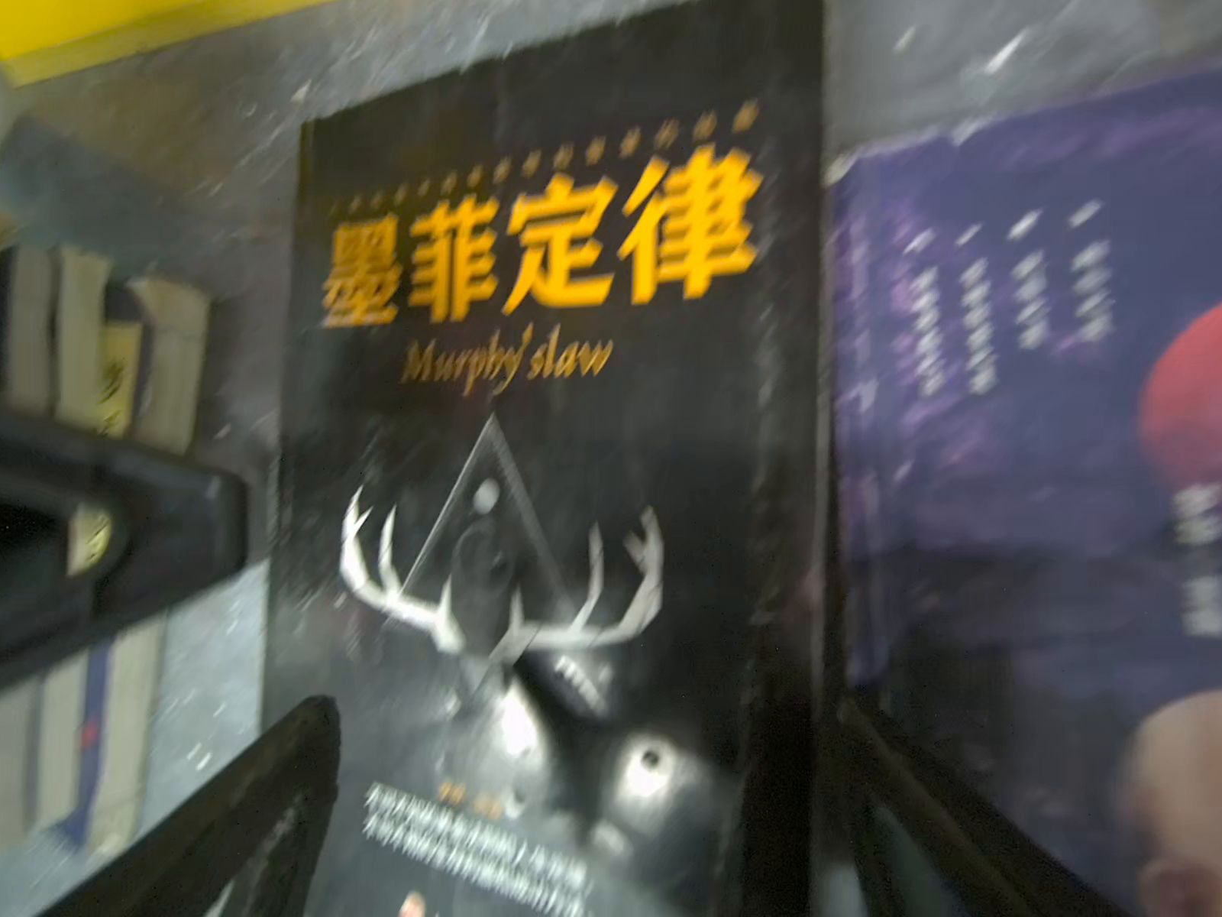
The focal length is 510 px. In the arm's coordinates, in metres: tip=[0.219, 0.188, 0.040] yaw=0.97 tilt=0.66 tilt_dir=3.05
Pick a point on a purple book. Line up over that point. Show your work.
Purple book: pixel (1103, 444)
Going straight down, the gripper lands at: (623, 697)
Offset right in the image ~ 0.091 m
Offset up in the image ~ 0.051 m
Image right, in the arm's axes = (cos(yaw), sin(yaw)) = (cos(0.97), sin(0.97)) = (0.565, 0.825)
Image up, in the arm's axes = (-sin(yaw), cos(yaw)) = (-0.825, 0.565)
Move = offset right * image right + offset up * image up = 0.091 * (0.565, 0.825) + 0.051 * (-0.825, 0.565) = (0.009, 0.104) m
Goal = tip + move = (0.219, 0.188) + (0.009, 0.104) = (0.228, 0.292) m
Length of the move = sqrt(0.009**2 + 0.104**2) = 0.104 m
Already lined up (within 0.02 m)? 0.104 >= 0.02, so no
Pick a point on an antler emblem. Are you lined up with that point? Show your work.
Antler emblem: pixel (522, 632)
Going straight down, the gripper lands at: (623, 697)
Offset right in the image ~ -0.025 m
Offset up in the image ~ 0.012 m
Image right, in the arm's axes = (cos(yaw), sin(yaw)) = (cos(0.97), sin(0.97)) = (0.565, 0.825)
Image up, in the arm's axes = (-sin(yaw), cos(yaw)) = (-0.825, 0.565)
Move = offset right * image right + offset up * image up = -0.025 * (0.565, 0.825) + 0.012 * (-0.825, 0.565) = (-0.024, -0.014) m
Goal = tip + move = (0.219, 0.188) + (-0.024, -0.014) = (0.195, 0.174) m
Length of the move = sqrt((-0.024)**2 + (-0.014)**2) = 0.028 m
Lined up (within 0.02 m)? 0.028 >= 0.02, so no
